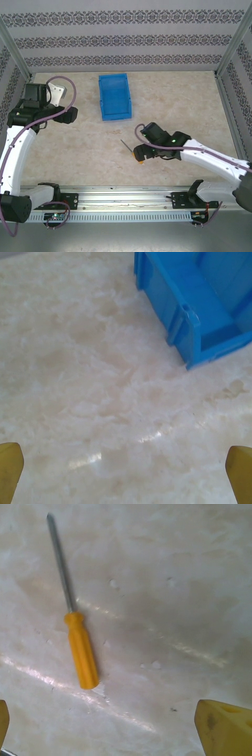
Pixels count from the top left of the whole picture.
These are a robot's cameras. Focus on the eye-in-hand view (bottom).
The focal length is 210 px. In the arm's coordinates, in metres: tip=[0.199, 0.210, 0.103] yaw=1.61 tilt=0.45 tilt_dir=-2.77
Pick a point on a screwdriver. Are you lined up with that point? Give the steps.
Screwdriver: pixel (81, 655)
Where the gripper would land: (118, 667)
Error right in the image ≈ -0.031 m
Error up in the image ≈ 0.013 m
Image right, in the arm's axes = (cos(yaw), sin(yaw)) = (cos(1.61), sin(1.61)) = (-0.039, 0.999)
Image up, in the arm's axes = (-sin(yaw), cos(yaw)) = (-0.999, -0.039)
Move = error right * image right + error up * image up = -0.031 * (-0.039, 0.999) + 0.013 * (-0.999, -0.039) = (-0.012, -0.031) m
New position = tip + move = (0.199, 0.210) + (-0.012, -0.031) = (0.187, 0.179) m
Length of the move = sqrt((-0.012)^2 + (-0.031)^2) = 0.033 m
Lined up (within 0.02 m)? 0.033 >= 0.02, so no
